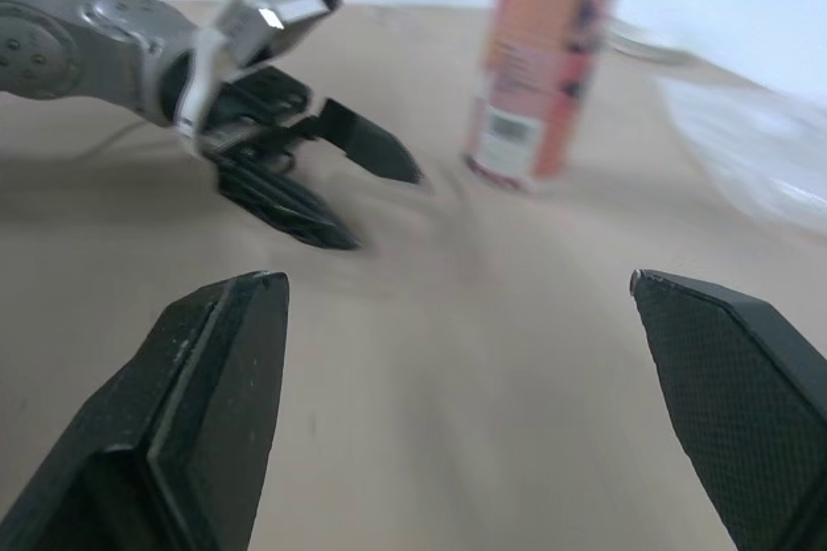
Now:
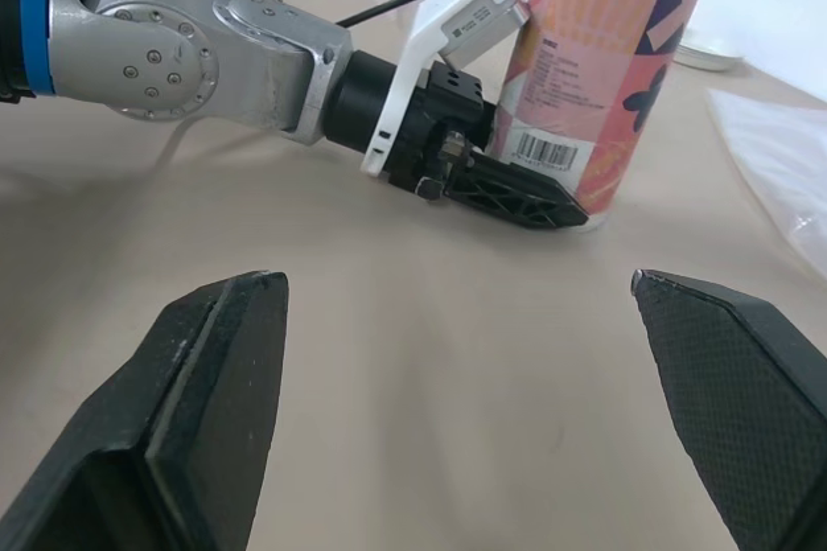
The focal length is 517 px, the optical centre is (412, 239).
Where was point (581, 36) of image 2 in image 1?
[527, 41]
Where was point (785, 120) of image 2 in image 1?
[719, 99]
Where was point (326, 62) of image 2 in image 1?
moved
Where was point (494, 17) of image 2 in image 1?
moved
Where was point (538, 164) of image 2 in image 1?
[506, 140]
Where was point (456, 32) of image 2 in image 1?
moved
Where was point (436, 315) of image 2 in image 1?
[435, 249]
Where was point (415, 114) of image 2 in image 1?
moved
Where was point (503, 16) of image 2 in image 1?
moved
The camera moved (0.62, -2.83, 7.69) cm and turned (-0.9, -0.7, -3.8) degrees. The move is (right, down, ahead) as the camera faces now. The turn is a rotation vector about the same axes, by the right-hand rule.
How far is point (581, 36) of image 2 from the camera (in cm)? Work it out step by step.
Same point in image 1: (527, 41)
Lens distortion: small
Without the rotation = (527, 41) rotated by (0.9, 0.7, 3.8) degrees = (548, 39)
Parallax in x = 548 - 581 = -33 px
Pixels from centre = 548 - 412 = 136 px
Depth = (focal length × move right - pixels from centre × move ahead) / parallax = (517 × 0.62 - 136 × 7.69) / (-33) = (320.54 - 1045.84) / (-33) = -725.3 / (-33) = 22.0 cm
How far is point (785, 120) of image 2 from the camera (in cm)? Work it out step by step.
Same point in image 1: (719, 99)
Lens distortion: small
Without the rotation = (719, 99) rotated by (0.9, 0.7, 3.8) degrees = (738, 110)
Parallax in x = 738 - 785 = -47 px
Pixels from centre = 738 - 412 = 326 px
Depth = (focal length × move right - pixels from centre × move ahead) / parallax = (517 × 0.62 - 326 × 7.69) / (-47) = (320.54 - 2506.94) / (-47) = -2186.4 / (-47) = 46.5 cm
